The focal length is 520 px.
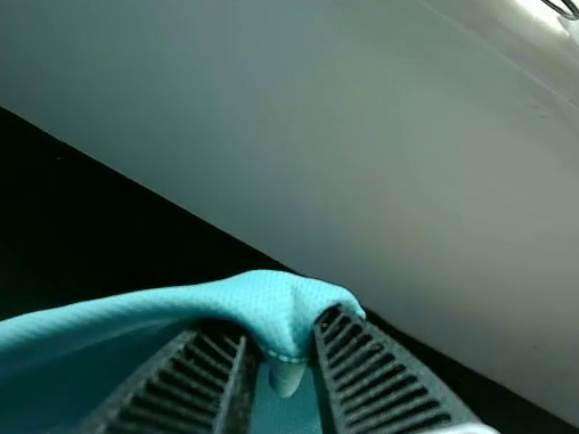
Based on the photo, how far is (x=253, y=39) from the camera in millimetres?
343

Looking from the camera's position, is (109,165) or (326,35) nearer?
(326,35)

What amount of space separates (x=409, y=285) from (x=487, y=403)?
131 millimetres

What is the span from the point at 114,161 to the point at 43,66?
88 millimetres

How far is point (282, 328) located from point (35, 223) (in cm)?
31.9

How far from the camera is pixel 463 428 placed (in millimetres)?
81

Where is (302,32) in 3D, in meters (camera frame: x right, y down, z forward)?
(0.008, -0.118, 0.330)

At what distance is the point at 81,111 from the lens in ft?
1.37

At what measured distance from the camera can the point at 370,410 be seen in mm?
89

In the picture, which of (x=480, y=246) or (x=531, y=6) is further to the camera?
(x=480, y=246)

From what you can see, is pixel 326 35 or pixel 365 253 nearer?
pixel 326 35

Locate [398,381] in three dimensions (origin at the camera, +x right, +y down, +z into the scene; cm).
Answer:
(2.0, 3.0, 9.5)

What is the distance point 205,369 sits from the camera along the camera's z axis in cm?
10.3

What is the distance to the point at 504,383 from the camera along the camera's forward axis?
1.573 ft

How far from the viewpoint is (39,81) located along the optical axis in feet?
1.35

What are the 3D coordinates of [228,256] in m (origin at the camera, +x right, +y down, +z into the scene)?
(-0.051, 0.033, 0.435)

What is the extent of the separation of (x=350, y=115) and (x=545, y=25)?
12.9 centimetres

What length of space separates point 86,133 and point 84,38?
81 millimetres

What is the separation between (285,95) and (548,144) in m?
0.18

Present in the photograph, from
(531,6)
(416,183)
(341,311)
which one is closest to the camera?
(341,311)

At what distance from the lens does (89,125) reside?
42.5 cm

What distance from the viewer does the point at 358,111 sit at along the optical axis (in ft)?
1.16

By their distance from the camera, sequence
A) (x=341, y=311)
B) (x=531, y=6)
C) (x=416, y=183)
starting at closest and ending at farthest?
1. (x=341, y=311)
2. (x=531, y=6)
3. (x=416, y=183)
